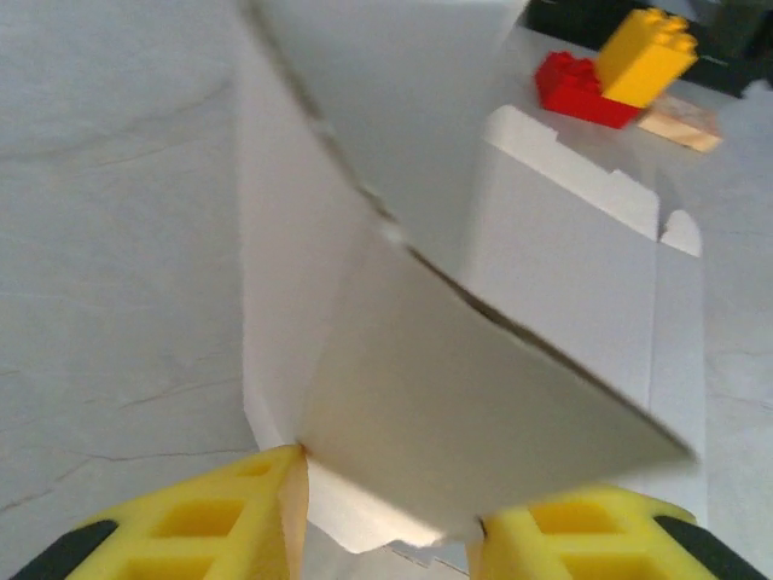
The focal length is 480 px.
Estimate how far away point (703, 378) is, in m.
0.239
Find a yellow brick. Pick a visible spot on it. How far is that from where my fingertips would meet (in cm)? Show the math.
Where the fingertips would meet: at (383, 471), depth ~ 9.3 cm
Yellow brick: at (650, 48), depth ~ 26.4 cm
Ahead = object depth - fingertip depth = 26.4 - 9.3 = 17.1 cm
Right of the fingertips ~ 15.2 cm
Down from the fingertips ~ -17.2 cm
Distance = sqrt(ahead**2 + right**2 + down**2) = sqrt(17.1**2 + 15.2**2 + (-17.2)**2) = 28.6 cm
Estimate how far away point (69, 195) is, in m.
0.178
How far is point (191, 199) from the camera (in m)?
0.193
